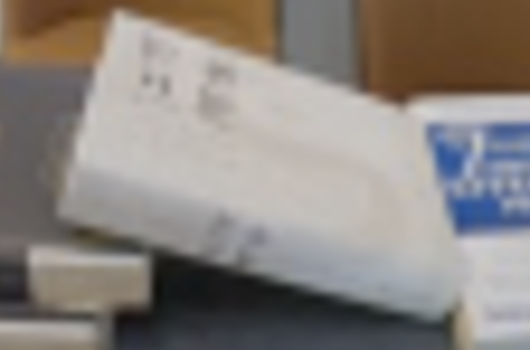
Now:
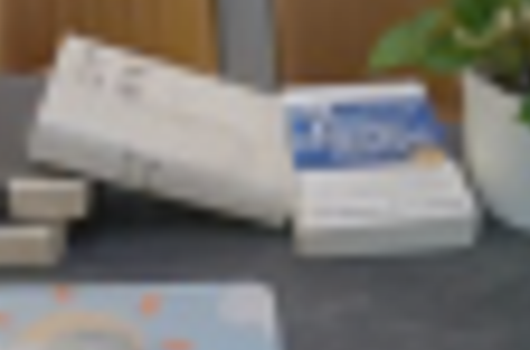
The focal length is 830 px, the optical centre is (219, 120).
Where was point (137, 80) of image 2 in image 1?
[222, 89]
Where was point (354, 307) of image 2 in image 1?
out of view
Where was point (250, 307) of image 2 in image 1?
out of view
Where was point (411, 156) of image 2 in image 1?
out of view
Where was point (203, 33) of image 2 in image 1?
out of view
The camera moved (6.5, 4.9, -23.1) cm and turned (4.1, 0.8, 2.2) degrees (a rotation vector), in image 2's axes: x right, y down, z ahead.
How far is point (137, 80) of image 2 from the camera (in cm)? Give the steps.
Same point in image 1: (222, 89)
Lens distortion: small
Without the rotation = (222, 89) rotated by (-4.1, -0.8, -2.2) degrees = (210, 149)
Disparity in x = 210 − 137 = 73 px
Pixels from centre = 210 − 219 = -9 px
Depth = (focal length × move right − pixels from centre × move ahead) ÷ disparity = (830 × 6.5 − (-9) × (-23.1)) ÷ 73 = (5395 − 207.9) ÷ 73 = 5187.1 ÷ 73 = 71.1 cm
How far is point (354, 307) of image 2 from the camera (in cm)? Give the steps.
Same point in image 1: out of view, so can't triangulate
Depth ≈ 57.6 cm
